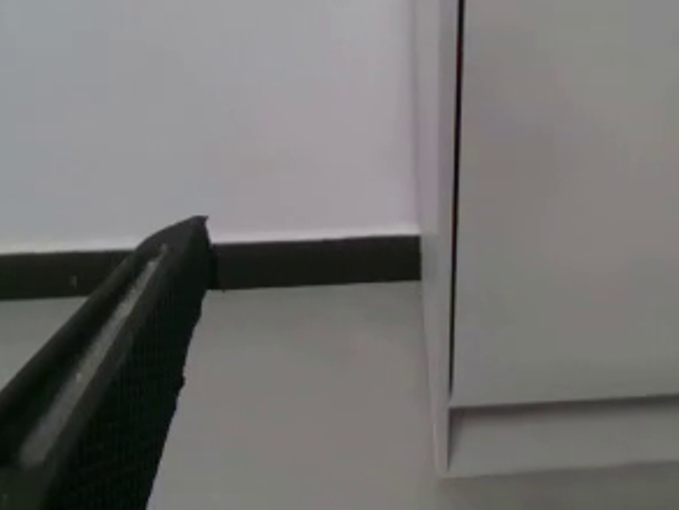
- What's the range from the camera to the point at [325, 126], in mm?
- The depth is 633 mm.
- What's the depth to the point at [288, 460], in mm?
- Looks like 641 mm.
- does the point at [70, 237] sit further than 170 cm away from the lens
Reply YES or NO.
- NO
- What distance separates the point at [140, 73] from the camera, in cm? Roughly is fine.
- It's about 60 cm away.
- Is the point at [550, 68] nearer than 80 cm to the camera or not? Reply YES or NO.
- YES
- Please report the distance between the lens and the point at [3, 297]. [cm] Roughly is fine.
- I'd estimate 76 cm.
